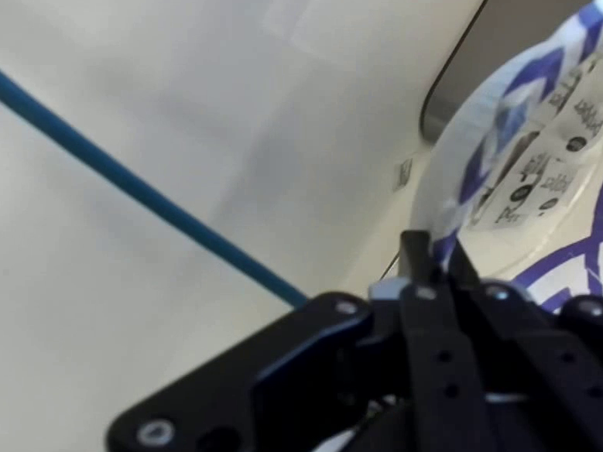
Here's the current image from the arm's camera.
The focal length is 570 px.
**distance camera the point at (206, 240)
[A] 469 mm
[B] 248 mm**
[B] 248 mm

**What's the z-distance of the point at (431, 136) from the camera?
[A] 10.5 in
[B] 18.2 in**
[B] 18.2 in

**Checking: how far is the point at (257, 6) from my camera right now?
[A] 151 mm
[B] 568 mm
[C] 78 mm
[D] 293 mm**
[D] 293 mm

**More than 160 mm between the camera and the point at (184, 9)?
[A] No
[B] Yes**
[B] Yes

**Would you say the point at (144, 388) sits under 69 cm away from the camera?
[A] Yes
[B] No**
[A] Yes

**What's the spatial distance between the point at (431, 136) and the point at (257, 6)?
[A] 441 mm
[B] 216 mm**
[B] 216 mm

